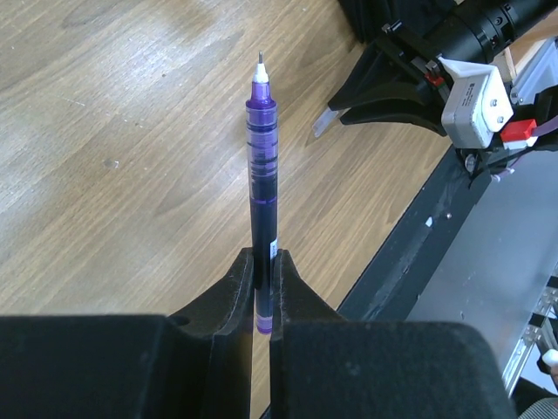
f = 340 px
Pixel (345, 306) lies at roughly 17.5 inches from the camera.
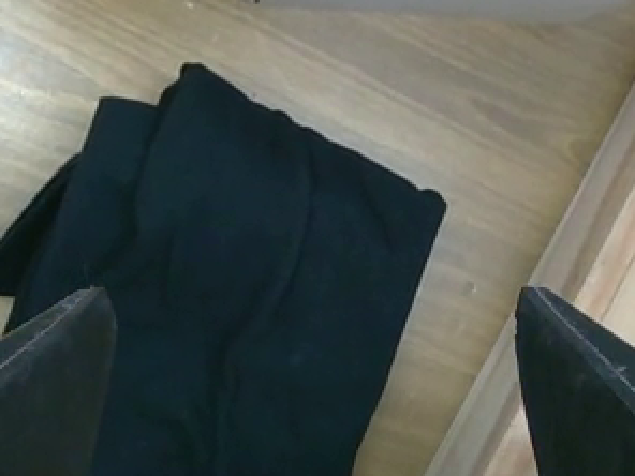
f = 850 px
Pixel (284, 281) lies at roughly 13.1 inches from the camera.
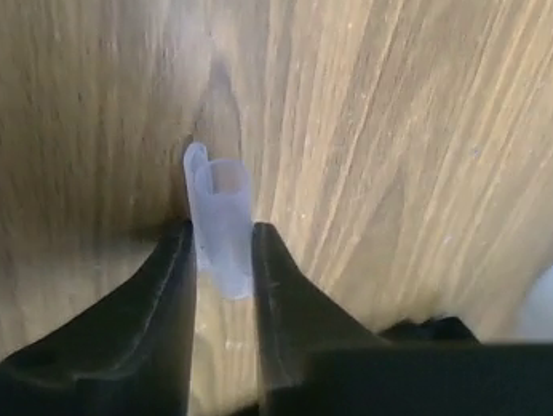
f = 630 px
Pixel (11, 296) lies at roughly 5.3 inches from the camera.
